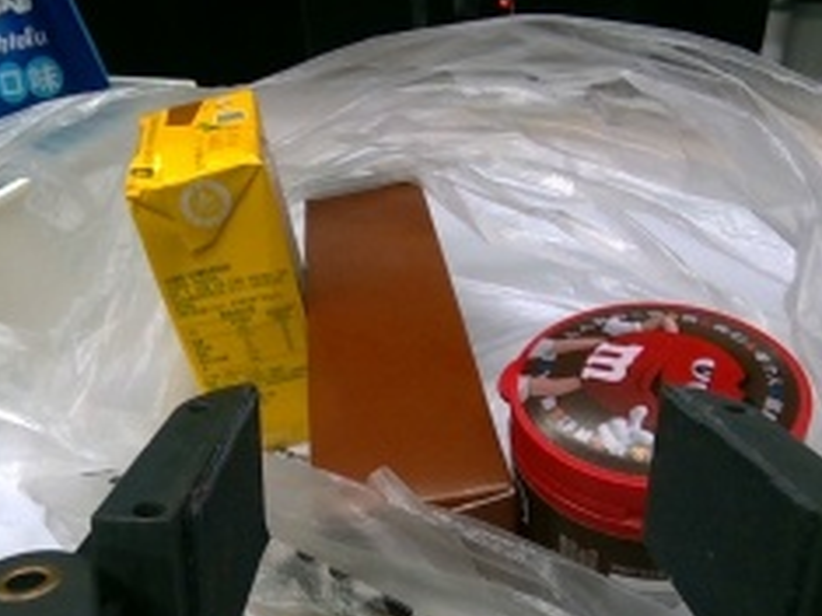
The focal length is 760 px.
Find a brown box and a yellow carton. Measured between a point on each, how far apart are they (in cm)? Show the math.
Brown box: at (393, 344), depth ≈ 22.5 cm
Yellow carton: at (222, 257), depth ≈ 22.9 cm
Difference in the image plane ≈ 5.8 cm
Depth difference = 22.9 - 22.5 = 0.4 cm
Straight-line distance = sqrt(difference in the image plane^2 + depth difference^2) = sqrt(5.8^2 + 0.4^2) = 5.8 cm
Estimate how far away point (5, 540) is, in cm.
26.5
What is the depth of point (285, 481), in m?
0.179
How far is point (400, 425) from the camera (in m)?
0.199
